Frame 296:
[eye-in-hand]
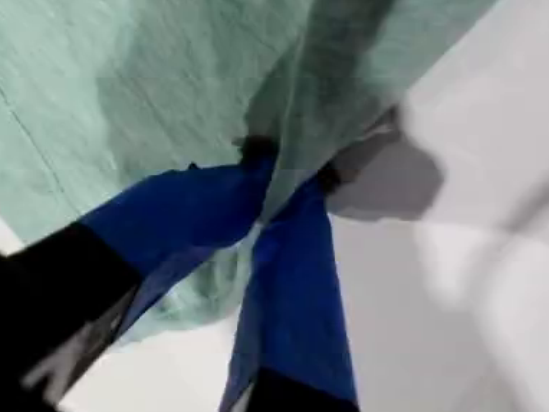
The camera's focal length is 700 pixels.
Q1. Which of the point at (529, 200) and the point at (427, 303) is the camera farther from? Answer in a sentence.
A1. Comparing how far the point at (529, 200) and the point at (427, 303) are from the camera, the farther is the point at (427, 303).

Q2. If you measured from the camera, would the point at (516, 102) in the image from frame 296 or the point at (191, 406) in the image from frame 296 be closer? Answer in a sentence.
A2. Between the point at (516, 102) in the image from frame 296 and the point at (191, 406) in the image from frame 296, the lens is nearest to the point at (516, 102) in the image from frame 296.

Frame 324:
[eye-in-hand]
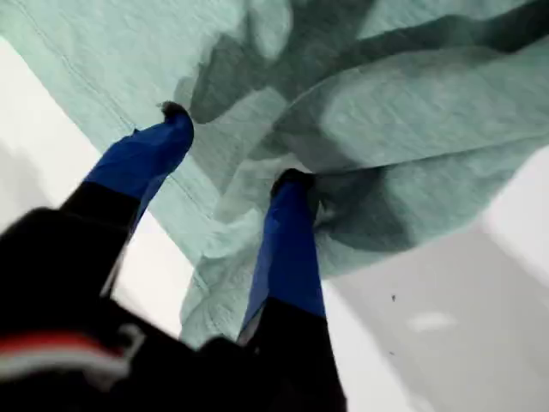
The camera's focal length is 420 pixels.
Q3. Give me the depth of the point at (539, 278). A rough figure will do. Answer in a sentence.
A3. The distance from the camera to the point at (539, 278) is 13 cm.

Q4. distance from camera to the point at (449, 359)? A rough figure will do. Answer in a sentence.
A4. The depth of the point at (449, 359) is 17 cm.

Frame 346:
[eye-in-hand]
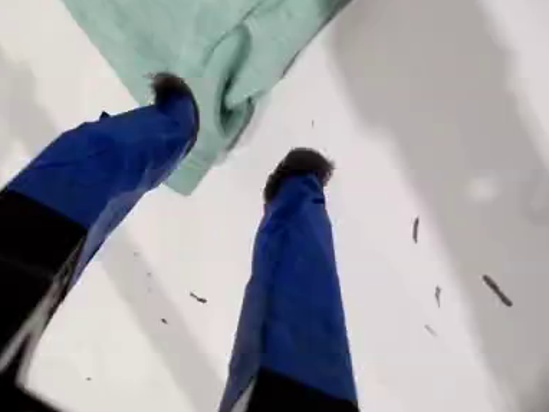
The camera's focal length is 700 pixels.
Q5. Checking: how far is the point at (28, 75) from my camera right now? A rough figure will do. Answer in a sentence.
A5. Along the camera's viewing axis, the point at (28, 75) is 41 cm out.

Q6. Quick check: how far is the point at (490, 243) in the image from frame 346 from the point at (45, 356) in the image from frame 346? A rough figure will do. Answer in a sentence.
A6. The distance separating the point at (490, 243) in the image from frame 346 and the point at (45, 356) in the image from frame 346 is roughly 31 cm.

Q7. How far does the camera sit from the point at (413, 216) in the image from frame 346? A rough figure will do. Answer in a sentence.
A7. Seen from the camera, the point at (413, 216) in the image from frame 346 lies at a depth of 31 cm.

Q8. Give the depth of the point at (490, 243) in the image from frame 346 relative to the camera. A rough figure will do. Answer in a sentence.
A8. From where the picture was taken, the point at (490, 243) in the image from frame 346 is about 30 cm away.

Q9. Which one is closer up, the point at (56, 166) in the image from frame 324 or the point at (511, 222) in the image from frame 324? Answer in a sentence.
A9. Out of the point at (56, 166) in the image from frame 324 and the point at (511, 222) in the image from frame 324, closest to the camera is the point at (511, 222) in the image from frame 324.

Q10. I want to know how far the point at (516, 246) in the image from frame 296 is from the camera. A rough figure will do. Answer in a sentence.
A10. The point at (516, 246) in the image from frame 296 lies at roughly 15 cm from the camera.

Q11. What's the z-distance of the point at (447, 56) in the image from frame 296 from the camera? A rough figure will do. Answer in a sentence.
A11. The estimated depth of the point at (447, 56) in the image from frame 296 from the camera is 13 cm.

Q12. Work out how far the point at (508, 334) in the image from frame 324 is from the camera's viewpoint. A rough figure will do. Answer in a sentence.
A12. Relative to the camera, the point at (508, 334) in the image from frame 324 sits at a depth of 15 cm.

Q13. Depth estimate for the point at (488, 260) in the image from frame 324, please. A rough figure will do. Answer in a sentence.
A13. From the lens, the point at (488, 260) in the image from frame 324 is about 14 cm away.

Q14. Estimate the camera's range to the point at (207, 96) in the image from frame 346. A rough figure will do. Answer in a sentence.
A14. From the lens, the point at (207, 96) in the image from frame 346 is about 34 cm away.

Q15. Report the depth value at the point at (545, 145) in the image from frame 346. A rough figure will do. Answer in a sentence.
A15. The point at (545, 145) in the image from frame 346 sits 28 cm from the camera.

